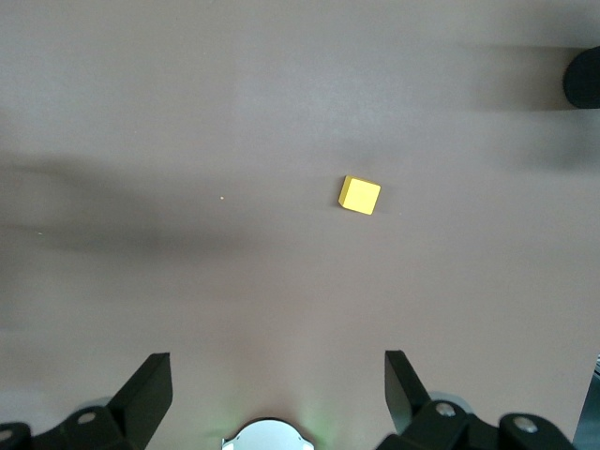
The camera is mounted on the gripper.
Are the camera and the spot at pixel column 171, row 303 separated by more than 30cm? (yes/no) Yes.
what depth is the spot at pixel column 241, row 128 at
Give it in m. Maybe 0.589m.
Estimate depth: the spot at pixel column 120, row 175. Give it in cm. Roughly 59.9cm.
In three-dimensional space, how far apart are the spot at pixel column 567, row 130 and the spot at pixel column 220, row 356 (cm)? 74.2cm or so.
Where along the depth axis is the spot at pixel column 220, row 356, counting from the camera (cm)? It's 69.4cm away.
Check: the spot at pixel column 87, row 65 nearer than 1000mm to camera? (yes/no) Yes.
